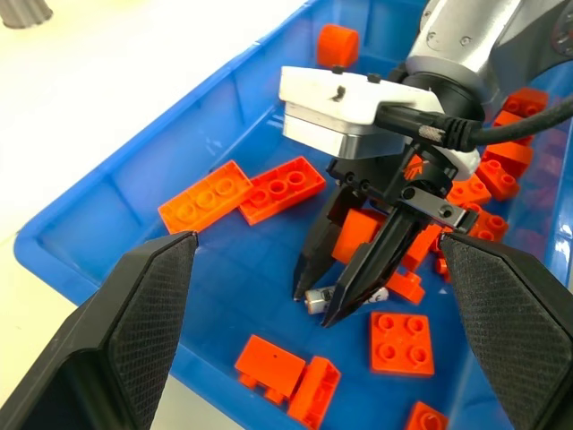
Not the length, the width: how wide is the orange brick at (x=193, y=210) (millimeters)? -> 29mm
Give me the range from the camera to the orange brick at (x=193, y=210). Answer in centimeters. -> 22.8cm
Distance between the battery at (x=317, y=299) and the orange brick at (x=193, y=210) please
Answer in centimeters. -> 9.7cm
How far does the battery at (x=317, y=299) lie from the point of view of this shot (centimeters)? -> 19.7cm
